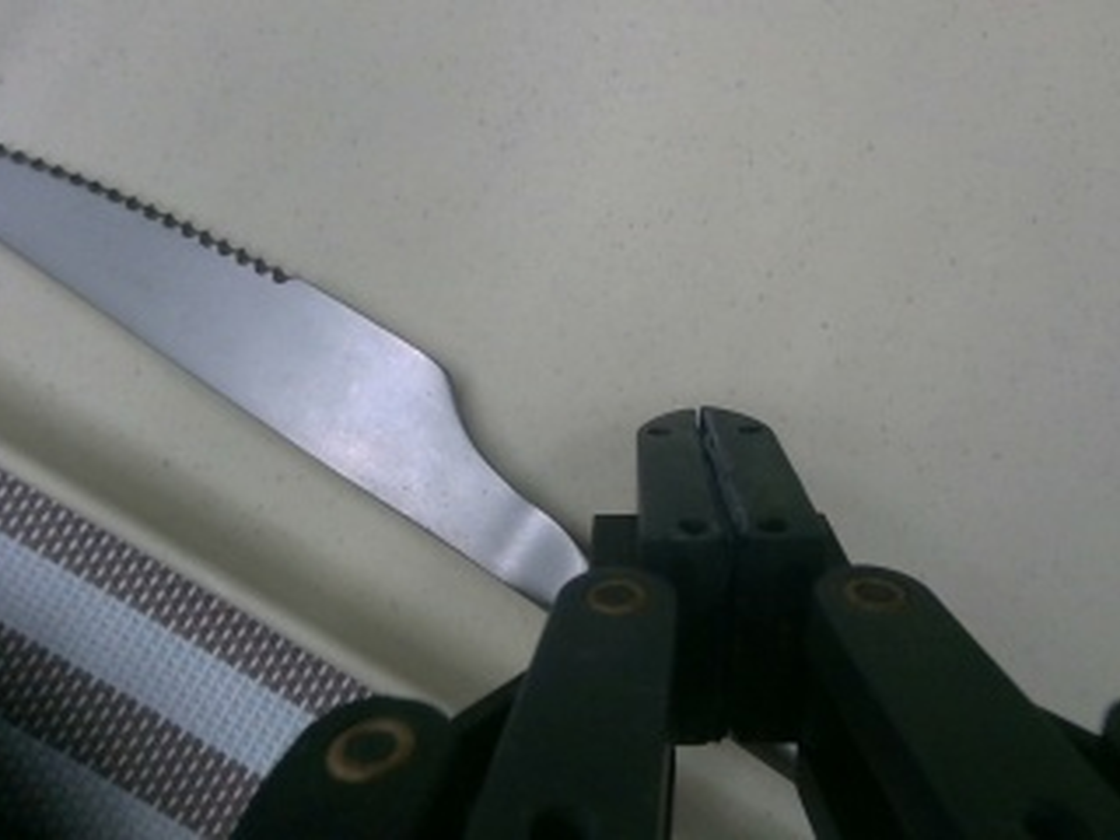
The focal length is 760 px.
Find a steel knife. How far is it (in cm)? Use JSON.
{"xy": [295, 351], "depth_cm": 11.6}
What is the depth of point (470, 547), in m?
0.11
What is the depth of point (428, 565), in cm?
11.4
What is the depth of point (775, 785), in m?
0.09
